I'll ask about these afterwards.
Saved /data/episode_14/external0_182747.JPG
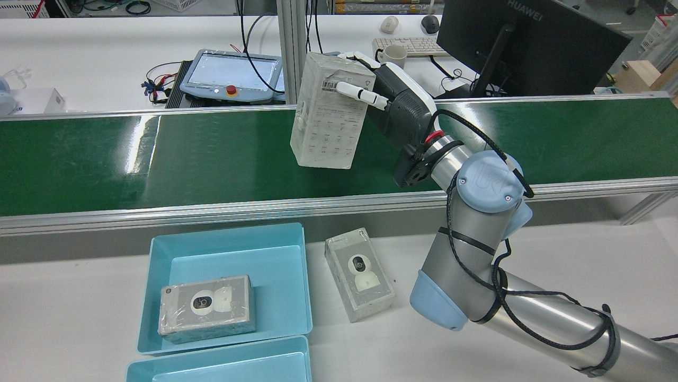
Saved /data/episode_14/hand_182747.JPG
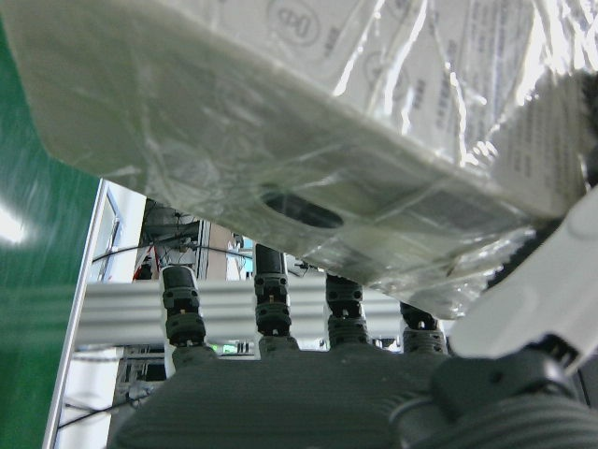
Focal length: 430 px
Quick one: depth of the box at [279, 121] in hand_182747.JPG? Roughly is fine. 0.10 m
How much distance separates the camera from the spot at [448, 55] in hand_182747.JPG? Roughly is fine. 0.09 m
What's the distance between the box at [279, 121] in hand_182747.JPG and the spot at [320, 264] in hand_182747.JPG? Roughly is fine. 0.05 m
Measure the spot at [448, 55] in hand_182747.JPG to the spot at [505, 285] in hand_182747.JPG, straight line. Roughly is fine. 0.05 m
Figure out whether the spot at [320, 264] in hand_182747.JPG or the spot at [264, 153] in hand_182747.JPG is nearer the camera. the spot at [264, 153] in hand_182747.JPG
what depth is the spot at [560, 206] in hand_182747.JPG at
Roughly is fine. 0.09 m
